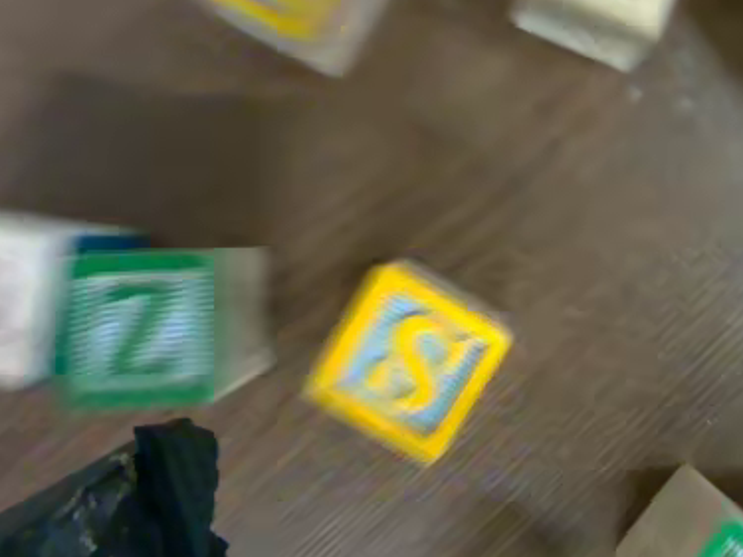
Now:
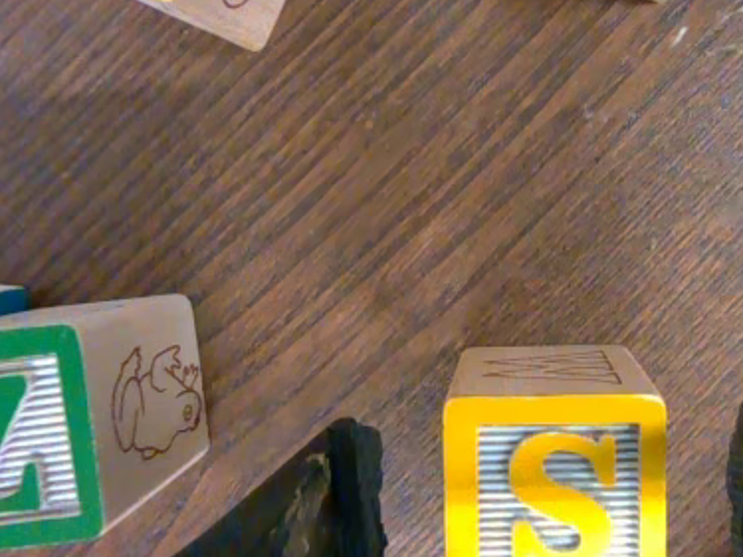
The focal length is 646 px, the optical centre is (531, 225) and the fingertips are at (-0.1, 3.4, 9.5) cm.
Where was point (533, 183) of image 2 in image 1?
[525, 189]
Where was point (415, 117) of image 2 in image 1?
[447, 135]
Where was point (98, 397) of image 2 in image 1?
[220, 308]
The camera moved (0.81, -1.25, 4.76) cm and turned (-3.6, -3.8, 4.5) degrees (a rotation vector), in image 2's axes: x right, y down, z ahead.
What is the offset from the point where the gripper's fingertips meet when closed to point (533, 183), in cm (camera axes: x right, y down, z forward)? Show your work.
Match in image 1: (525, 189)
Lens distortion: small
With the camera's turn undone = (525, 189) rotated by (3.6, 3.8, -4.5) degrees = (564, 147)
Parallax in y = 147 - 183 = -36 px
Pixels from centre = 147 - 225 = -78 px
Depth = (focal length · move down - pixels from centre · move ahead) / parallax = (646 · (-1.25) - (-78) · 4.76) / (-36) = (-807.5 - (-371.28)) / (-36) = -436.22 / (-36) = 12.1 cm
Right of the camera = (x - centre x) · depth / focal length = (533 - 531) · 12.1 / 646 = 0.0 cm
Down from the camera = (y - centre y) · depth / focal length = (183 - 225) · 12.1 / 646 = -0.8 cm
Offset = (right, down, depth) - fingertips = (0.0, -0.8, 12.1) - (-0.1, 3.4, 9.5) = (0.1, -4.2, 2.6) cm
Between the fingers? no
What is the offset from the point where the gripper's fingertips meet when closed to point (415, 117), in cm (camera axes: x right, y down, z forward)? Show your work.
Match in image 1: (447, 135)
Lens distortion: small
With the camera's turn undone = (447, 135) rotated by (3.6, 3.8, -4.5) degrees = (481, 99)
Parallax in x = 481 - 415 = 66 px
Pixels from centre = 481 - 531 = -50 px
Depth = (focal length · move right - pixels from centre · move ahead) / parallax = (646 · 0.81 - (-50) · 4.76) / 66 = (523.26 - (-238)) / 66 = 761.26 / 66 = 11.5 cm
Right of the camera = (x - centre x) · depth / focal length = (415 - 531) · 11.5 / 646 = -2.1 cm
Down from the camera = (y - centre y) · depth / focal length = (117 - 225) · 11.5 / 646 = -1.9 cm
Offset = (right, down, depth) - fingertips = (-2.1, -1.9, 11.5) - (-0.1, 3.4, 9.5) = (-2.0, -5.3, 2.0) cm
Between the fingers? no
